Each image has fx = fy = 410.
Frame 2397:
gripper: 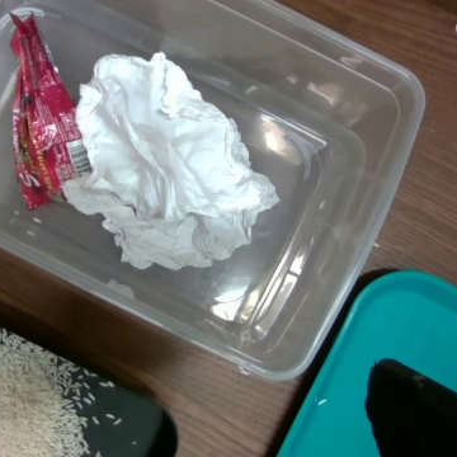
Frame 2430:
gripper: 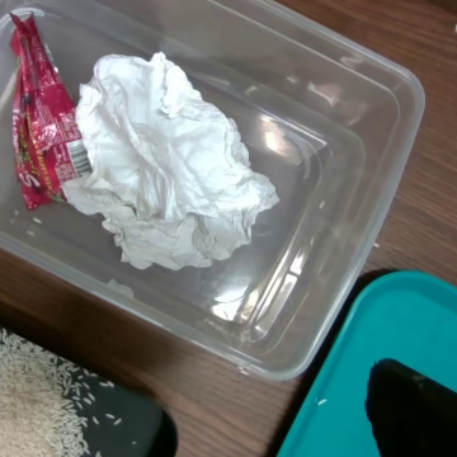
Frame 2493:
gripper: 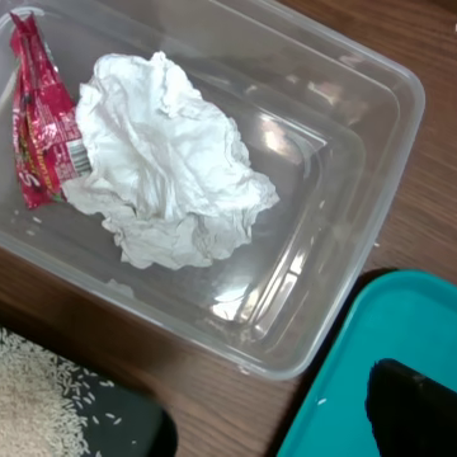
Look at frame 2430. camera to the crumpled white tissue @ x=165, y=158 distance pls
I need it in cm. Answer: Roughly 29.2 centimeters from the viewpoint.
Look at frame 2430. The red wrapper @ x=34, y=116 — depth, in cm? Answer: Around 30.0 centimeters.
